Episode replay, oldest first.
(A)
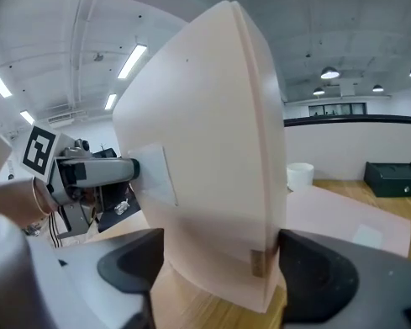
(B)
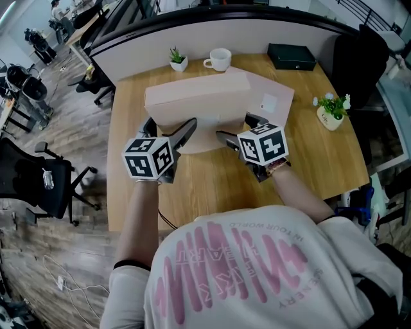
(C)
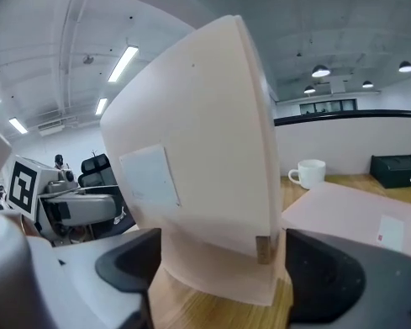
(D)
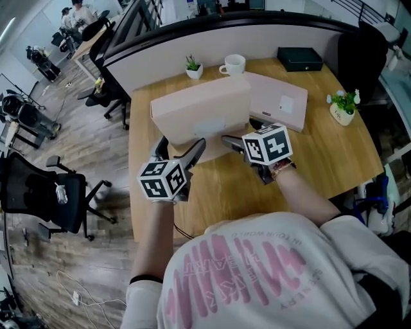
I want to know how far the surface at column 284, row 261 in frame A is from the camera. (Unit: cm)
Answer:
~5.8 cm
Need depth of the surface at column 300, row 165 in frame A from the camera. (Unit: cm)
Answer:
~41.1 cm
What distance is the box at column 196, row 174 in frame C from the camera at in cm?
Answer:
~8.6 cm
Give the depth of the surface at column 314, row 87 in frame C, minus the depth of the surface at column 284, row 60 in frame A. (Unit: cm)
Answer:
87.7 cm
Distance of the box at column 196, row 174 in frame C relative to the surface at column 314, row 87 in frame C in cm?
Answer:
~645.0 cm
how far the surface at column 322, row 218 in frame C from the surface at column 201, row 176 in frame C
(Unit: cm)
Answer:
~28.6 cm
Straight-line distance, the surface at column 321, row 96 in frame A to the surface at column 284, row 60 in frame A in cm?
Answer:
~244.5 cm
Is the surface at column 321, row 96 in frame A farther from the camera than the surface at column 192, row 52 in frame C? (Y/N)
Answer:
Y
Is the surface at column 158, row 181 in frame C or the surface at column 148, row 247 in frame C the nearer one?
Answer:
the surface at column 148, row 247 in frame C
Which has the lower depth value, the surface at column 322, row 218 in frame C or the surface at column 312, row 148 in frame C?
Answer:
the surface at column 322, row 218 in frame C
